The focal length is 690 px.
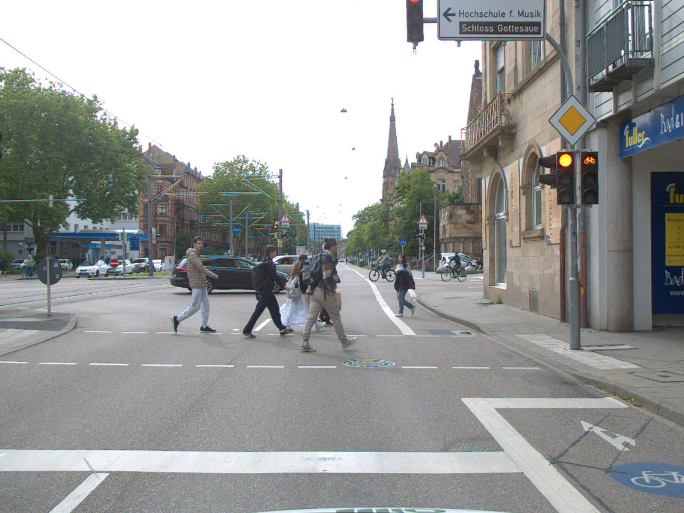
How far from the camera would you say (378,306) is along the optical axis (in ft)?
73.9

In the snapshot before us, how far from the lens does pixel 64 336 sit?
12368mm

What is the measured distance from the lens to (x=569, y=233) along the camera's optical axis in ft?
47.8

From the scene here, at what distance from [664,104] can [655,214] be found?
6.77 feet

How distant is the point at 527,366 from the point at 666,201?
20.1 ft

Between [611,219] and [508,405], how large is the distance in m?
7.56

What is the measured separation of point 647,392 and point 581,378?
5.06 ft

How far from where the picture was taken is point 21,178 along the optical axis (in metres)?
67.9

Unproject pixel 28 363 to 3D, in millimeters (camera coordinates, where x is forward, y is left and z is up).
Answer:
(9219, 4143, -1349)

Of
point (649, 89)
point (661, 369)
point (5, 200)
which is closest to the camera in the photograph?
point (661, 369)

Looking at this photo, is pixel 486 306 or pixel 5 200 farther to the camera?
pixel 5 200

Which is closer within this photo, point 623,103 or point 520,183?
point 623,103

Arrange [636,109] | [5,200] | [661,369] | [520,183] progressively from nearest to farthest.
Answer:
[661,369]
[636,109]
[520,183]
[5,200]

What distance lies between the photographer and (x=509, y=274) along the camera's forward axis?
19635mm

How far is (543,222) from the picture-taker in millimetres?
16306

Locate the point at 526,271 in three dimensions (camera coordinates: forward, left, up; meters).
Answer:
(17.95, -4.82, -0.38)

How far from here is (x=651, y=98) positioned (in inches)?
476

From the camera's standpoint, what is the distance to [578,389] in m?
7.80

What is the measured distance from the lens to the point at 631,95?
39.6 ft

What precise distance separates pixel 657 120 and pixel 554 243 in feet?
14.3

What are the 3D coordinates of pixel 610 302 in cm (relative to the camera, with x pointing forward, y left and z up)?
(1331, -522, -84)

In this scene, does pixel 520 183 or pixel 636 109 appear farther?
pixel 520 183

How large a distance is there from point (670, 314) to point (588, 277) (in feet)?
5.76
